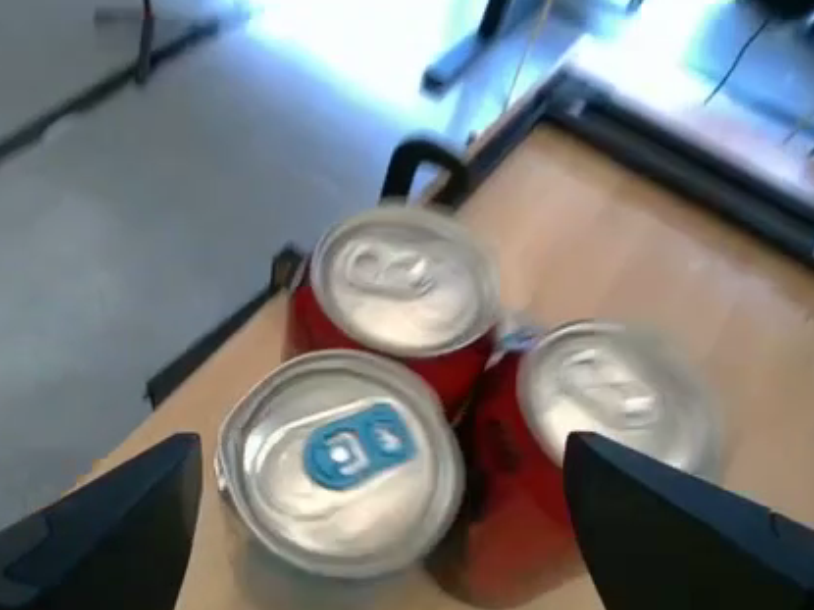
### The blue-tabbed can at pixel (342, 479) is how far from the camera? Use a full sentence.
Relative to the camera, the blue-tabbed can at pixel (342, 479) sits at a depth of 13.5 centimetres.

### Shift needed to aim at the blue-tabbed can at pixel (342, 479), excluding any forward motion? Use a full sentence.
Pointing the fingers straight at the blue-tabbed can at pixel (342, 479) calls for a shift of 0.5 centimetres left and 1.7 centimetres down.

